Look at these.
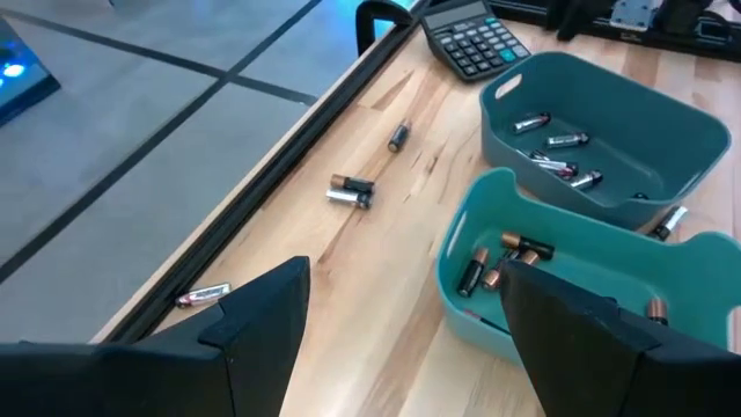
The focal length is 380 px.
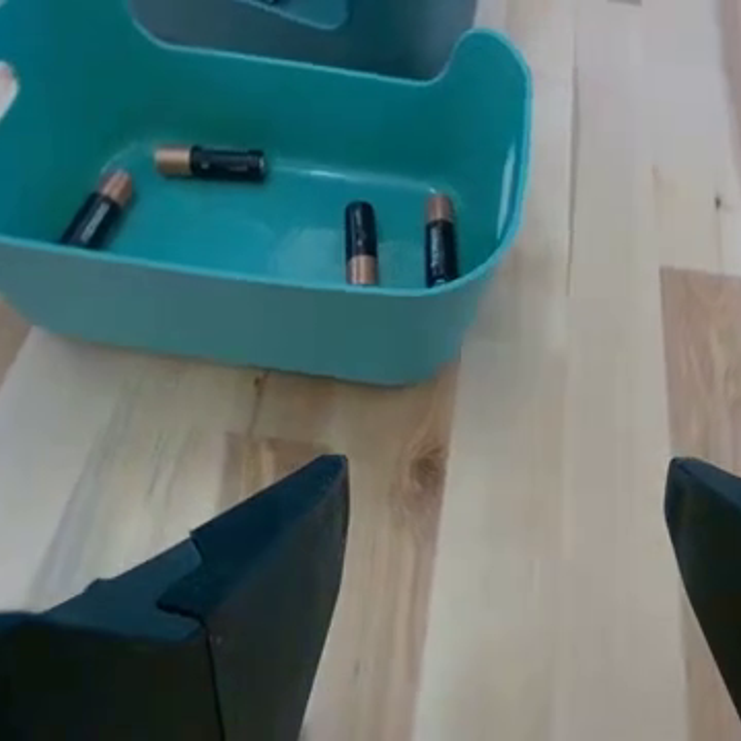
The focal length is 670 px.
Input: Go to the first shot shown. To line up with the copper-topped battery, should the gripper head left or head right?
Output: right
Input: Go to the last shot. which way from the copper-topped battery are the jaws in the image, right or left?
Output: right
